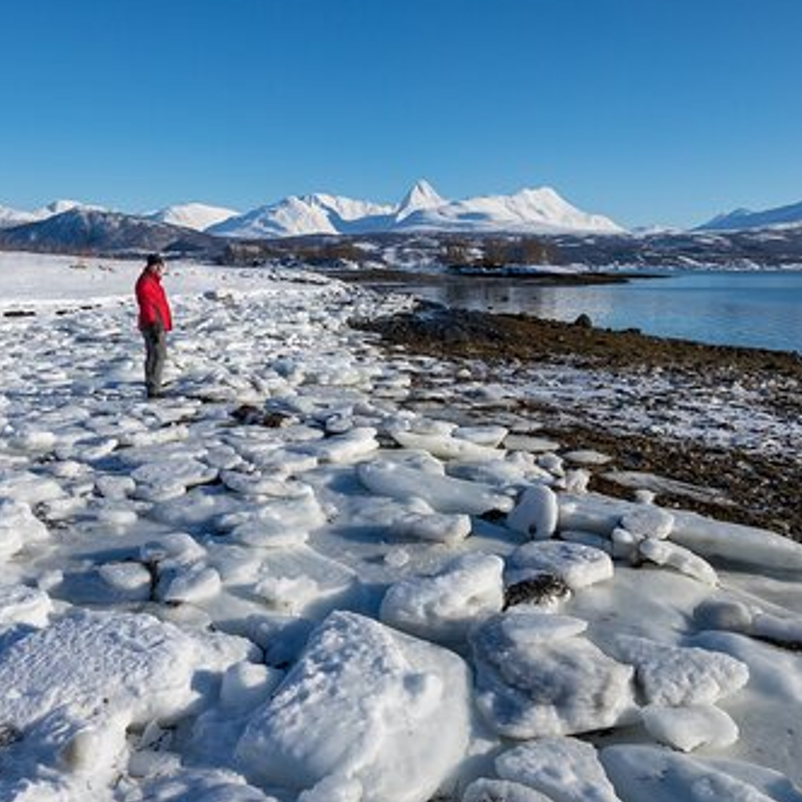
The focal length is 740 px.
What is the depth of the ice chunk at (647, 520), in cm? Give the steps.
Edge pixels: (619, 522), (675, 523)
Real size ≈ 37.5 cm
Size in pixels = sqrt((675 - 619)^2 + (523 - 522)^2) = 56 px
Distance from the camera = focal length * real size / size in pixels = 740 * 37.5 / 56 = 495.5 cm
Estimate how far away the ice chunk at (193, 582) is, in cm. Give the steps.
Edge pixels: (156, 593), (220, 575)
Real size ≈ 36.4 cm
Size in pixels = sqrt((220 - 156)^2 + (593 - 575)^2) = 66 px
Distance from the camera = focal length * real size / size in pixels = 740 * 36.4 / 66 = 408.1 cm
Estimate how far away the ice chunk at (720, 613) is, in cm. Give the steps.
Edge pixels: (692, 612), (754, 617)
Real size ≈ 33.7 cm
Size in pixels = sqrt((754 - 692)^2 + (617 - 612)^2) = 62 px
Distance from the camera = focal length * real size / size in pixels = 740 * 33.7 / 62 = 402.2 cm
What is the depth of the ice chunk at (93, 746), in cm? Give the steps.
Edge pixels: (61, 749), (126, 749)
Real size ≈ 23.4 cm
Size in pixels = 126 - 61 = 65 px
Distance from the camera = focal length * real size / size in pixels = 740 * 23.4 / 65 = 266.4 cm
